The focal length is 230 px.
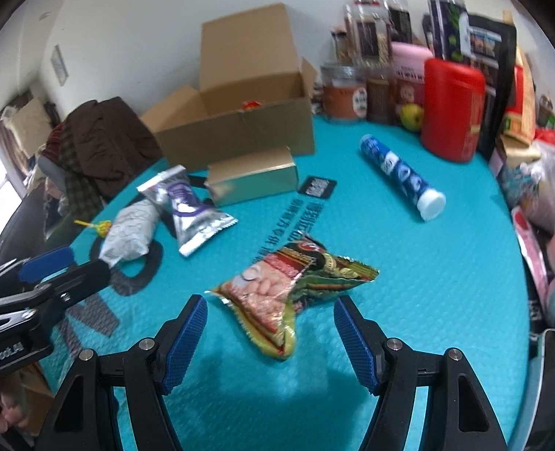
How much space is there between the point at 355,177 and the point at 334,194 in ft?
0.14

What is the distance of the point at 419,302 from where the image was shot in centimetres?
14.5

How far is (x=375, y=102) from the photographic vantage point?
0.34 m

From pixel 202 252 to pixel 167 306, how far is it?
0.07 m

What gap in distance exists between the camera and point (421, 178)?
19.7cm

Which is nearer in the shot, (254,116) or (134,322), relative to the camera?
(134,322)

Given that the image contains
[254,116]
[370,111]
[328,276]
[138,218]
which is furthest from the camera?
[370,111]

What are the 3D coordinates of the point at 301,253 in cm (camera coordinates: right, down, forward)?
(1.5, 1.8, 14.6)

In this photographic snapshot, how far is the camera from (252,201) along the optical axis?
0.26m

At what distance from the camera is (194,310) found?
3.69 inches

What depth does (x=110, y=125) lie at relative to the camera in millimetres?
637

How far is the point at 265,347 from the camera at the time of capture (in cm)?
11.7

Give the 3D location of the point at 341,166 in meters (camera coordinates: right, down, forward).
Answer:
(0.084, -0.078, 0.281)

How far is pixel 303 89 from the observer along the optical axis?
1.261 ft

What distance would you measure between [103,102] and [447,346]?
1160mm

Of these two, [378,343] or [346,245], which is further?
[346,245]

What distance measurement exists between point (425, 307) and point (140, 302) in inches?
10.12
